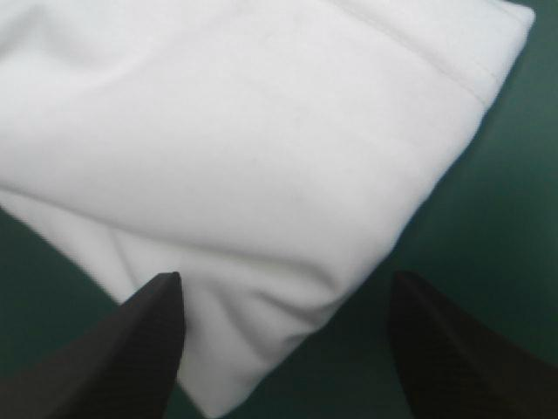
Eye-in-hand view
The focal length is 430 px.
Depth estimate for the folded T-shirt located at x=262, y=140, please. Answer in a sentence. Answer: From the lens, the folded T-shirt located at x=262, y=140 is about 5.0 inches away.
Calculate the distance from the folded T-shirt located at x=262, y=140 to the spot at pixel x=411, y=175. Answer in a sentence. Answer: The straight-line distance between the folded T-shirt located at x=262, y=140 and the spot at pixel x=411, y=175 is 1.7 inches.
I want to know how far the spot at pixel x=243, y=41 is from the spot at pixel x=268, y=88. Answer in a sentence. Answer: Between the spot at pixel x=243, y=41 and the spot at pixel x=268, y=88, the distance is 0.7 inches.
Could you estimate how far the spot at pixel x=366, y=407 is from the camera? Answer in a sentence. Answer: Judging by eye, the spot at pixel x=366, y=407 is 5.4 inches from the camera.
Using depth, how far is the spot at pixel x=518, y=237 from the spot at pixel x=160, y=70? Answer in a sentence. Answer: The actual distance between the spot at pixel x=518, y=237 and the spot at pixel x=160, y=70 is close to 4.6 inches.
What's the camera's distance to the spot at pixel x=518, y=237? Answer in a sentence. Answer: The depth at the spot at pixel x=518, y=237 is 4.7 inches.
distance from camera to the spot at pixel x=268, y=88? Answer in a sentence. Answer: The range from the camera to the spot at pixel x=268, y=88 is 5.1 inches.
